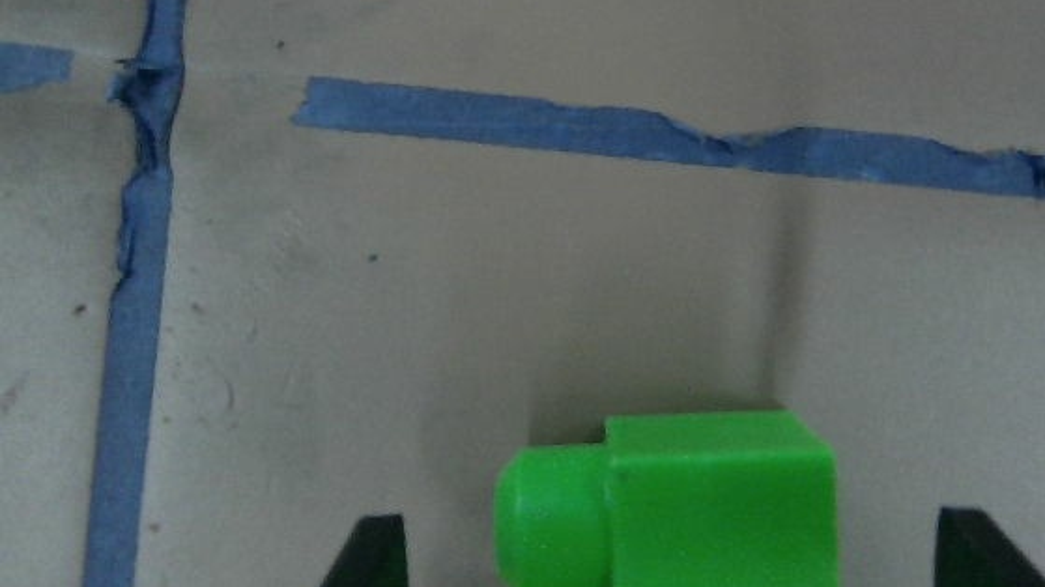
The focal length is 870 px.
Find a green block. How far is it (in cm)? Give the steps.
Position in the image: (692, 522)
Edges: (498, 550), (836, 537)
Size in pixels = √((836 - 498)² + (550 - 537)²) = 338 px
Physical size ≈ 5.7 cm
Distance from the camera = focal length · physical size / size in pixels = 870 · 5.7 / 338 = 14.7 cm
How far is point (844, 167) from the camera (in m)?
0.177
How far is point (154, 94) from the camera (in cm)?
17.4
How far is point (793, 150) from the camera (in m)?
0.177
